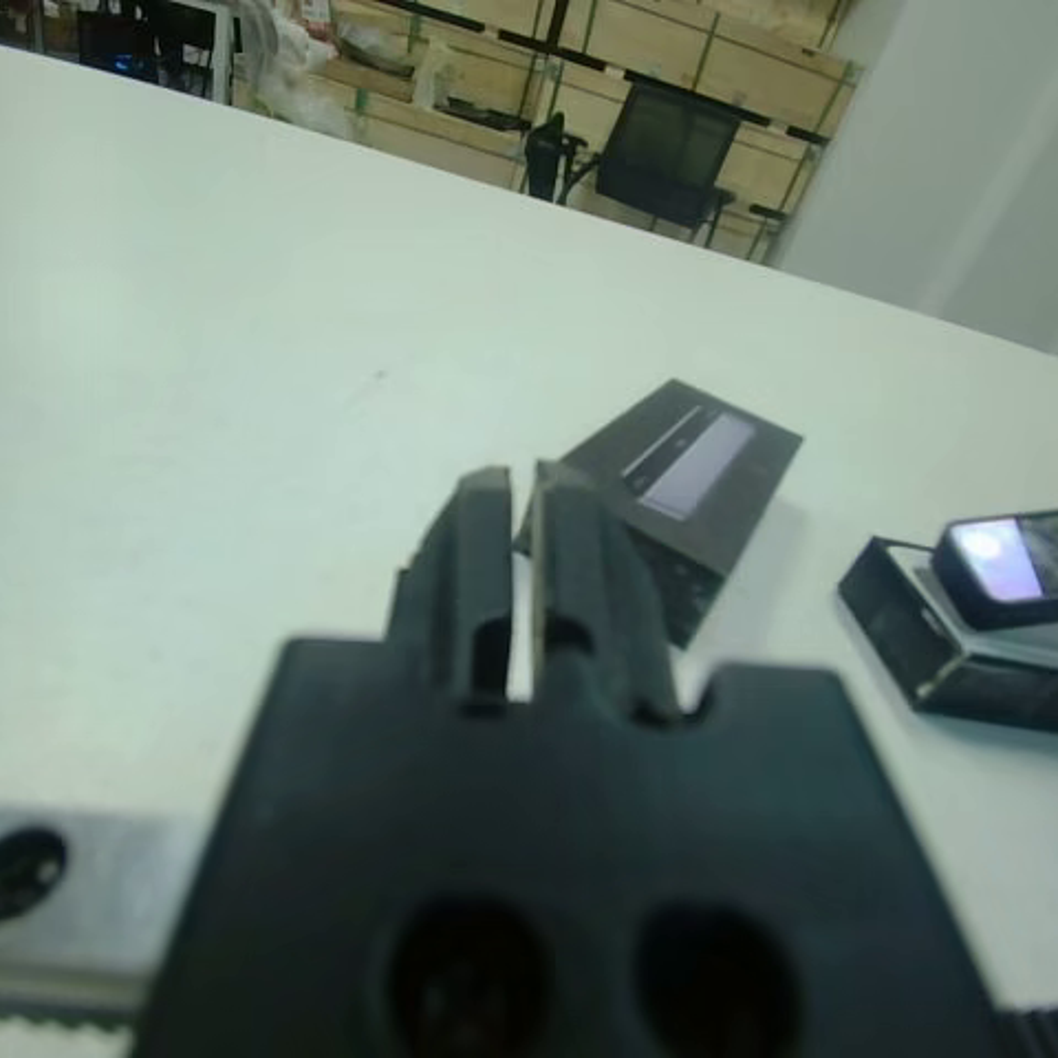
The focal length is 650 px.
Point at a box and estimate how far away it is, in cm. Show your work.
Position in the image: (691, 468)
Edge pixels: (576, 448), (744, 544)
Size in pixels = √((744 - 576)² + (544 - 448)²) = 193 px
Actual size ≈ 5.3 cm
Depth = focal length · actual size / size in pixels = 650 · 5.3 / 193 = 17.8 cm
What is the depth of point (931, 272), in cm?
215.8
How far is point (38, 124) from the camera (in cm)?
39.4
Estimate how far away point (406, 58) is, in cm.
224.1
